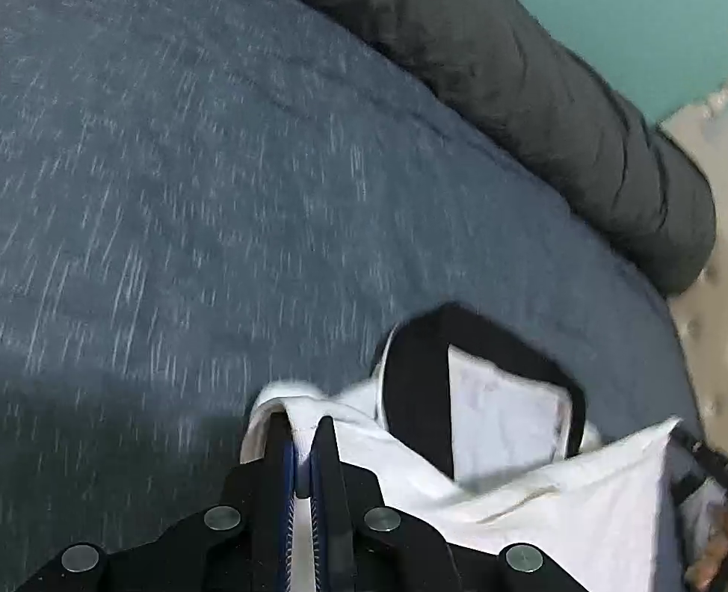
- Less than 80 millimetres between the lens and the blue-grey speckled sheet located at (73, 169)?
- no
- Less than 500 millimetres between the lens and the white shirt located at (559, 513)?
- yes
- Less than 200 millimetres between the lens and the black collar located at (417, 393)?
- no
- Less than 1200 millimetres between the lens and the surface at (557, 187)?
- yes
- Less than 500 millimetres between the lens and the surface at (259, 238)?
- yes
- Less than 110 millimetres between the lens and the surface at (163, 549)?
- yes
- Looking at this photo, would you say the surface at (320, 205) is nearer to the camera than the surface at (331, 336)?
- no
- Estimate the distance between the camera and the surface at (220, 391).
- approximately 191 millimetres
